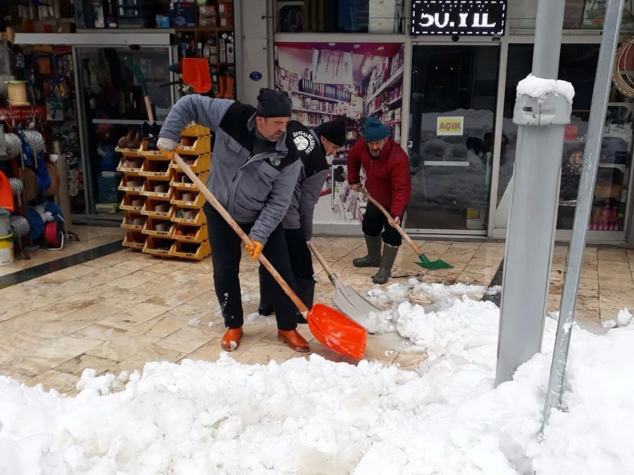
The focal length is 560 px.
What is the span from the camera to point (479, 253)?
7.01 m

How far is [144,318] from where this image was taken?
474 cm

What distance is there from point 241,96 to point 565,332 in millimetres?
6137

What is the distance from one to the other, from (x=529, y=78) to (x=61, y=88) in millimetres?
7582

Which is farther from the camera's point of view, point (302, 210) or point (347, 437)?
point (302, 210)

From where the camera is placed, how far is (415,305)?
5.02m

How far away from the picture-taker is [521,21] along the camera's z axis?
707 centimetres

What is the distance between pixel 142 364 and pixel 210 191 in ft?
4.23

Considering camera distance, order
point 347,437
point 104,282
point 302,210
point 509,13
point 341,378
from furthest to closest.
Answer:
point 509,13 > point 104,282 > point 302,210 > point 341,378 > point 347,437

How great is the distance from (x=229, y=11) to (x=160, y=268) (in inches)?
140

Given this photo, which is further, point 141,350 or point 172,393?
point 141,350

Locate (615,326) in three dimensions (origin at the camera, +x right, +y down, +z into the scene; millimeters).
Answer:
(2524, 748, 4702)

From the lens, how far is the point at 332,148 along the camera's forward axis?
15.1 feet

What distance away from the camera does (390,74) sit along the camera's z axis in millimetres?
7404

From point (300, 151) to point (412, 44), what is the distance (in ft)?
13.1

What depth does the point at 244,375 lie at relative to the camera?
3.45 metres

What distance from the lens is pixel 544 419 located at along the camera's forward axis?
2231 millimetres

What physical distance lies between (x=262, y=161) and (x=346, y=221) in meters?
4.20

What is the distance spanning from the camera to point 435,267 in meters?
6.14

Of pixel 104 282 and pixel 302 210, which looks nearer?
pixel 302 210

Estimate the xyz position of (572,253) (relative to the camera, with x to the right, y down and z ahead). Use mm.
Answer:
(971, 60, 2118)

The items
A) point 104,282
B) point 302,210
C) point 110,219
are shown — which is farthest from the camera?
point 110,219

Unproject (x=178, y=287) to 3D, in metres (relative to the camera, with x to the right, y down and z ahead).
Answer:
(-1.36, 0.49, 5.58)
